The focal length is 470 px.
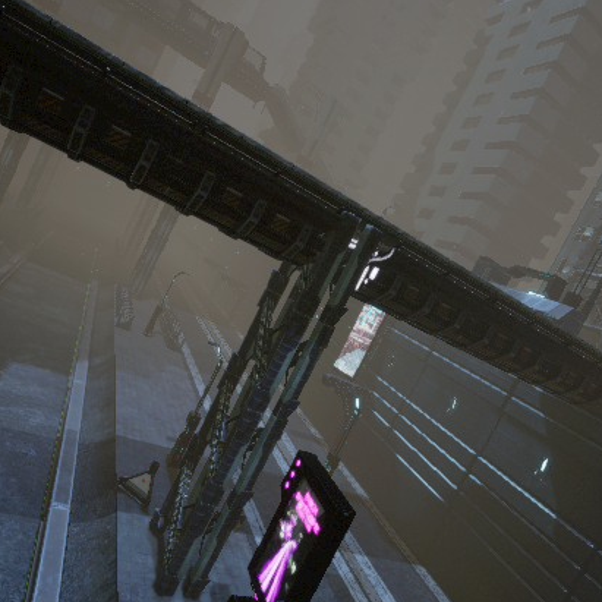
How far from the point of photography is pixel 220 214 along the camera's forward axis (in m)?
11.1

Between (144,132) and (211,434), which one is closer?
(144,132)

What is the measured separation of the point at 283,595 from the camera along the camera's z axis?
10.3 m

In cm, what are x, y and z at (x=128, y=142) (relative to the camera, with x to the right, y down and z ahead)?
(-361, -332, 982)

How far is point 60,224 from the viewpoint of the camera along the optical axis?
218 feet

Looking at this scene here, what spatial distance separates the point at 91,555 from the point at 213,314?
42857mm

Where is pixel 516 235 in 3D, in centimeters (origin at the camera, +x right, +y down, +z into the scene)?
(2406, -738, 5231)

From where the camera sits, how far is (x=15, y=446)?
18.4 m

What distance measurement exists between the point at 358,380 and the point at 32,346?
66.5 feet

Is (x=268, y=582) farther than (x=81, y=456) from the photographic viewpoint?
No

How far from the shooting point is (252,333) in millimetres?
15182

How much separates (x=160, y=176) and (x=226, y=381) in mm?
7184

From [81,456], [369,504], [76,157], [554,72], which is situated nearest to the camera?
[76,157]

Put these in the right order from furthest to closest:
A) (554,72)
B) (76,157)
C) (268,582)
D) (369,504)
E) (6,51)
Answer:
1. (554,72)
2. (369,504)
3. (268,582)
4. (76,157)
5. (6,51)

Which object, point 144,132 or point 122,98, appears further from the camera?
point 144,132

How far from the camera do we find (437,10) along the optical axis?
75.4m

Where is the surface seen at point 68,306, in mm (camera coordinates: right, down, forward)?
(-18495, 449, 37285)

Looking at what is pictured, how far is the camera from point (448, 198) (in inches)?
2149

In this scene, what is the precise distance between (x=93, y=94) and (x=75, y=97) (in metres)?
0.61

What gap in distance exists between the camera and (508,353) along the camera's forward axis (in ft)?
50.3

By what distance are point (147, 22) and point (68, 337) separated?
38.5m

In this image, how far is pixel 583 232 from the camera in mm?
38274

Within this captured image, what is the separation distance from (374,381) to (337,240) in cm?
1944
